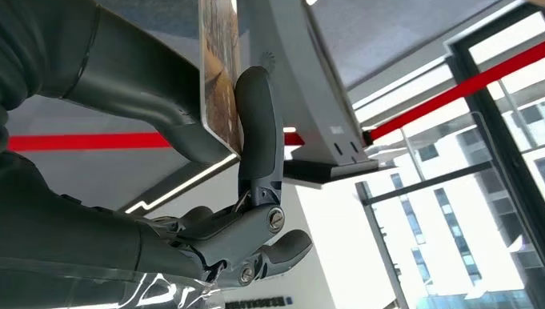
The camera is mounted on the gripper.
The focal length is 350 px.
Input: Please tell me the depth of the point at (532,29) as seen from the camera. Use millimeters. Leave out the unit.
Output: 3159
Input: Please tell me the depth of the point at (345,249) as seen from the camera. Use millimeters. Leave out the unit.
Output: 3458
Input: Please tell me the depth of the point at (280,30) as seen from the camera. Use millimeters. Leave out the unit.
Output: 1325
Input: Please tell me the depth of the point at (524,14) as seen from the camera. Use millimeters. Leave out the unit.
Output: 3082
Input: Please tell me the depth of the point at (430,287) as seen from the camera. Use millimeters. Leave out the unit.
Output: 3817
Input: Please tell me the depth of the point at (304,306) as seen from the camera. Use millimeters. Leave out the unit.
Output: 3218
